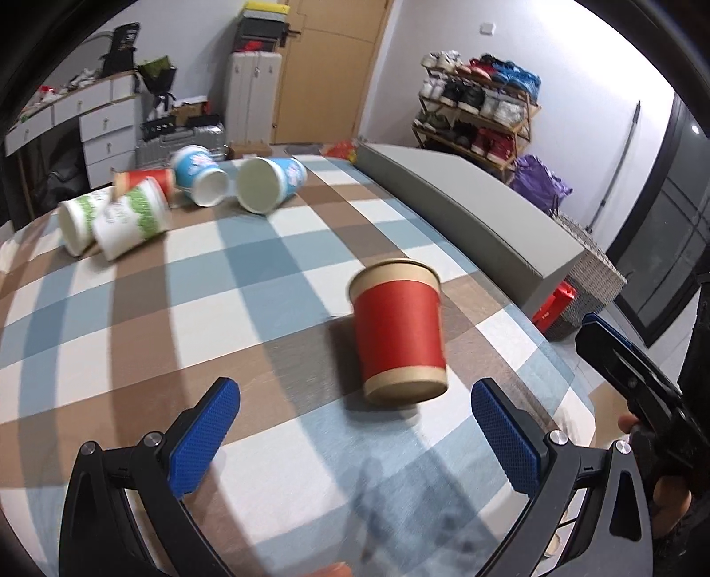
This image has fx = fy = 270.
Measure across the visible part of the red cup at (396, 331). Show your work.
Real size ~ 5.5 cm
Edges: (355, 334), (441, 328)
Apparent size = sqrt((441 - 355)**2 + (334 - 328)**2) = 86 px
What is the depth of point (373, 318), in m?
0.17
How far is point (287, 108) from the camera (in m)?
1.59
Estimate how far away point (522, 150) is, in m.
1.02
